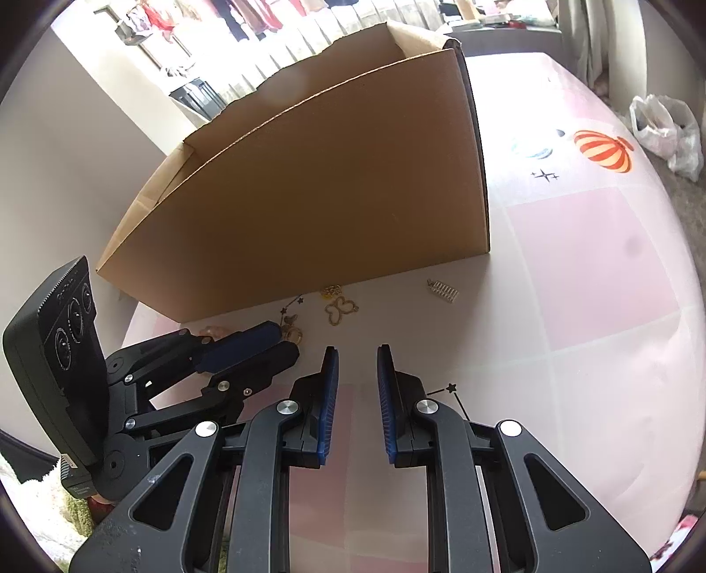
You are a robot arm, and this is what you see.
Find out if the spot at 535,256 is farther than 20 centimetres from the camera
Reply YES or NO.
NO
From where the camera sits, does the spot at 358,357 lie nearer than the spot at 262,173? Reply YES or NO.
NO
Let me know the depth of the spot at 360,196. A rough figure will do. Say it as you would aloud.
Ten centimetres
